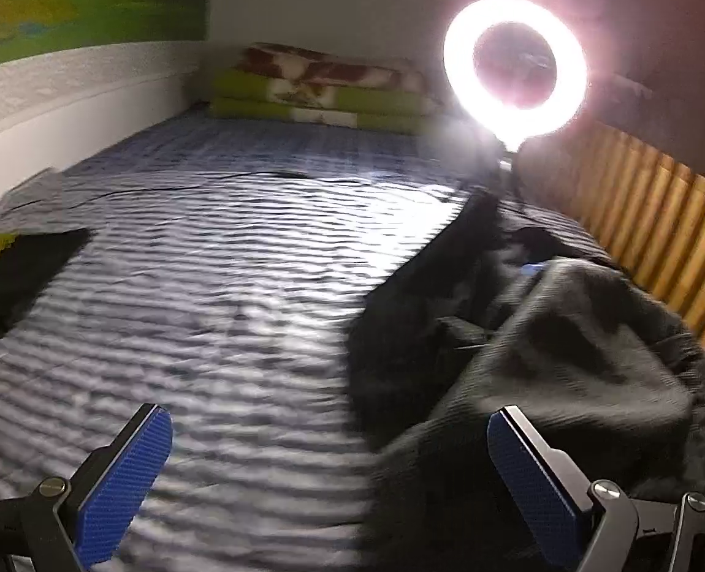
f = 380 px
How far does the tripod at (514, 70) sit from the point at (445, 294)? 53.7 centimeters.
So how far is the point at (583, 405) from the point at (596, 299)? 12.7 centimeters.
Is it the tripod at (514, 70) or the point at (596, 299) that's farther from the camera? The tripod at (514, 70).
Let me know whether the point at (69, 294) is farther from the camera than 79 centimeters. (Y/N) N.
which is nearer, the point at (445, 294) or the point at (56, 67) The point at (445, 294).
Which is more close to camera, the point at (583, 405) or the point at (621, 212)? The point at (583, 405).
How long would a straight line from the point at (395, 121) to the point at (56, 67) be? 113.5 centimeters.
